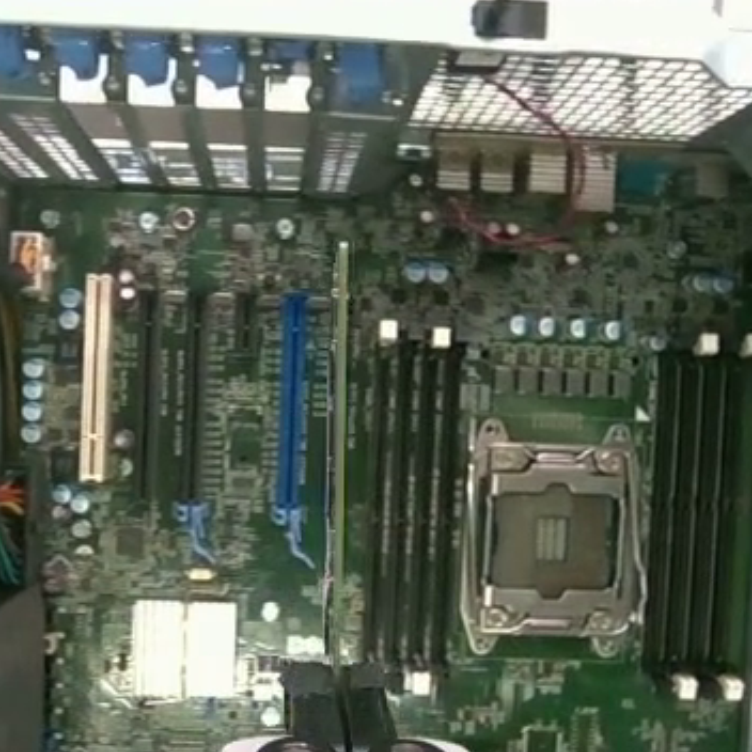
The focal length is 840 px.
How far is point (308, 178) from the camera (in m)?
0.329
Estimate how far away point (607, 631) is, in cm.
36.5
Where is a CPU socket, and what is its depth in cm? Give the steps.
Position in the image: (550, 528)
Edge pixels: (552, 445), (552, 635)
Size in pixels = 635 - 445 = 190 px
Actual size ≈ 8.3 cm
Depth = focal length × actual size / size in pixels = 840 × 8.3 / 190 = 36.7 cm
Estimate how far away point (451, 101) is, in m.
0.295
